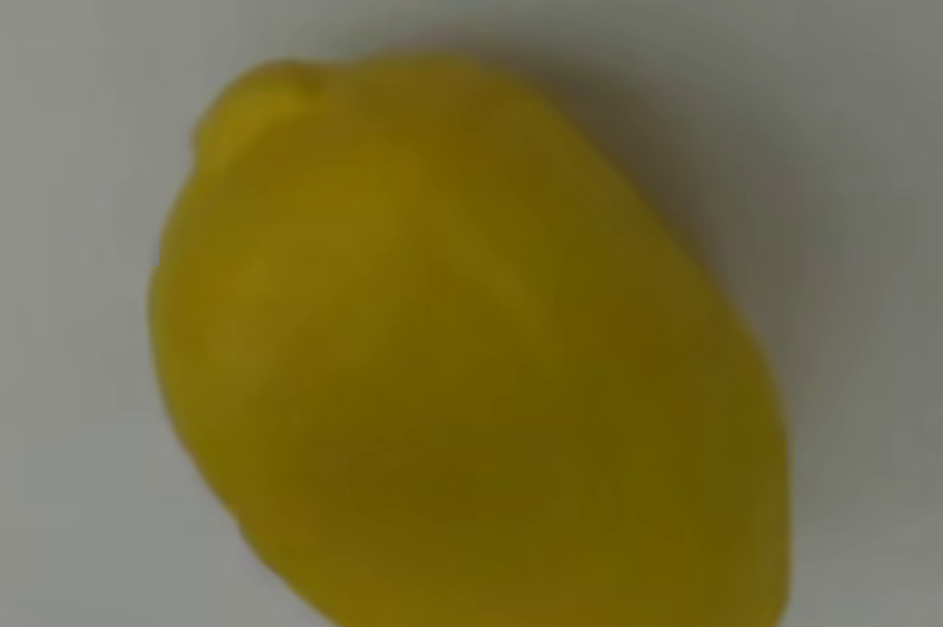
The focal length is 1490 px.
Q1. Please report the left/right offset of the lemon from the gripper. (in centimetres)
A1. For the lemon: 0.5 cm to the left.

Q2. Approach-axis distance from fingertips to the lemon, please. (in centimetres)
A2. Approx. 4.7 cm.

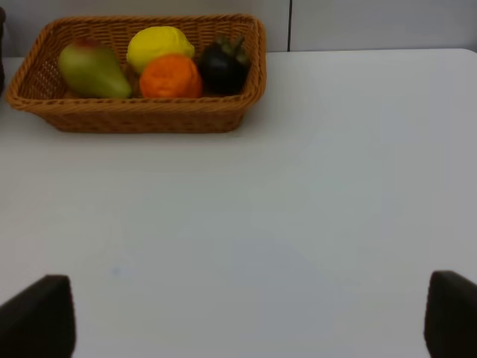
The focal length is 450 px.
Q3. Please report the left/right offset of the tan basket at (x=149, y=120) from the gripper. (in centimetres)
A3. For the tan basket: 10.5 cm to the left.

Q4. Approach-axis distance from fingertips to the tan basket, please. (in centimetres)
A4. Approx. 41.1 cm.

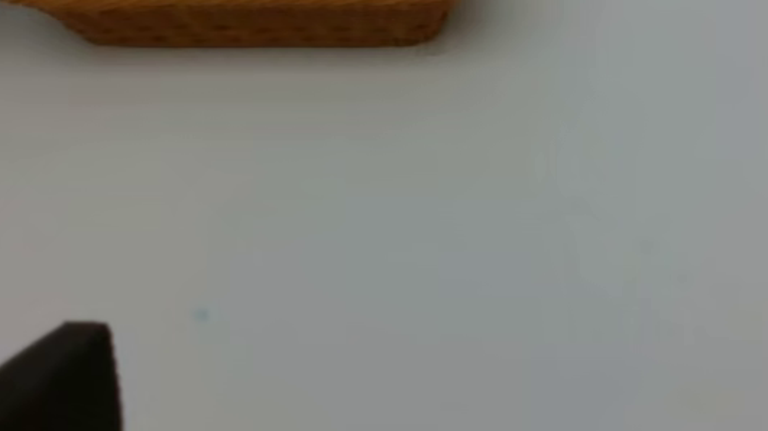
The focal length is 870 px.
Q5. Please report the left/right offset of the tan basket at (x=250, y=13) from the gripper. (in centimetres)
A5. For the tan basket: 11.1 cm to the left.

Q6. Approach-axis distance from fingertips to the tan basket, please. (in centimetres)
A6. Approx. 40.3 cm.

